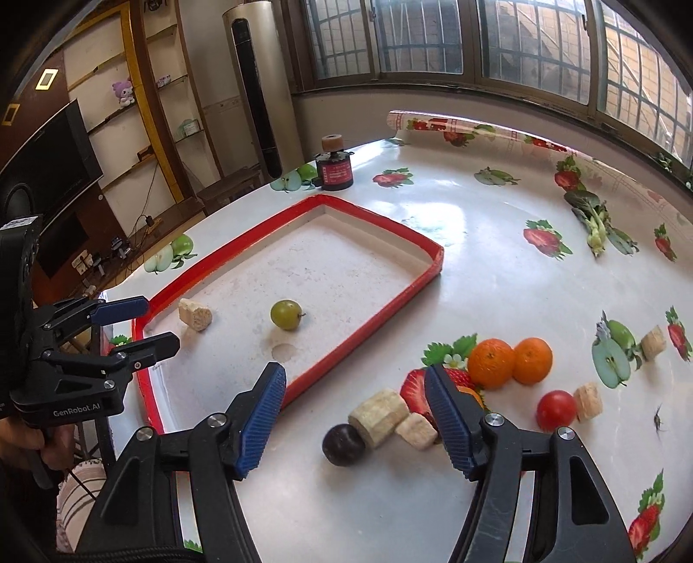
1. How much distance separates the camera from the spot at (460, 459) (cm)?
6.9 cm
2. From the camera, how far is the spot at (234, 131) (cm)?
166.3 cm
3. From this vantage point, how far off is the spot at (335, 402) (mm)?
185 mm
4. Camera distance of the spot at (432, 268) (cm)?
22.2 cm
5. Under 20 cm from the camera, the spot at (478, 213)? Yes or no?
no
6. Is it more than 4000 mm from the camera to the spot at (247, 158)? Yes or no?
no
